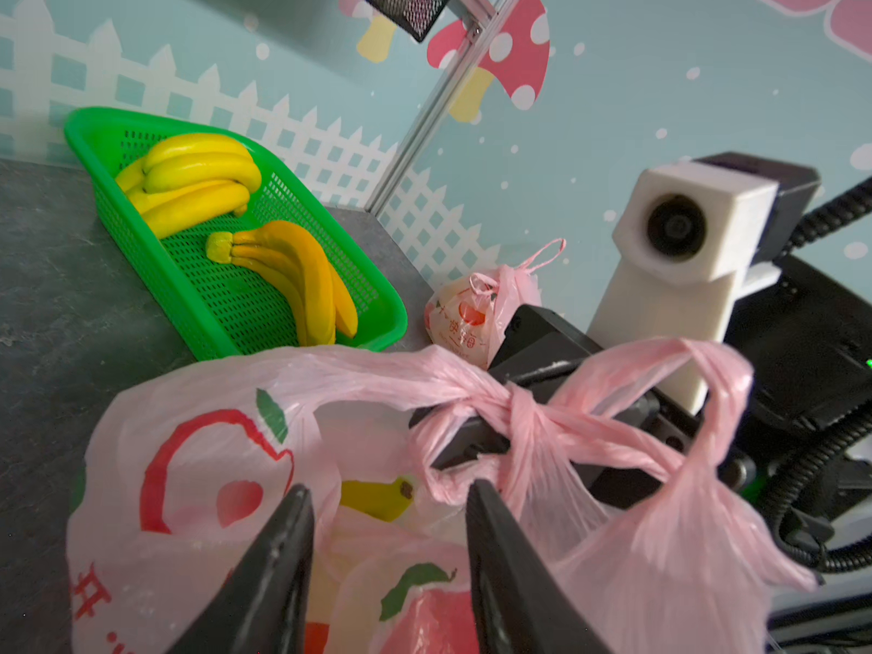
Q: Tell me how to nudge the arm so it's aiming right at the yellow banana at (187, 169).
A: 226 millimetres left and 41 millimetres up.
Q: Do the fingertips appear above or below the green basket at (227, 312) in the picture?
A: Below.
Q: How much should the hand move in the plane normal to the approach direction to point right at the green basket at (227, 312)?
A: 191 millimetres left and 105 millimetres down.
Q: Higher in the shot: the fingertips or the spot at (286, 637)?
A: The fingertips.
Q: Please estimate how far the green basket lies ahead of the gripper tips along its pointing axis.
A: 332 millimetres.
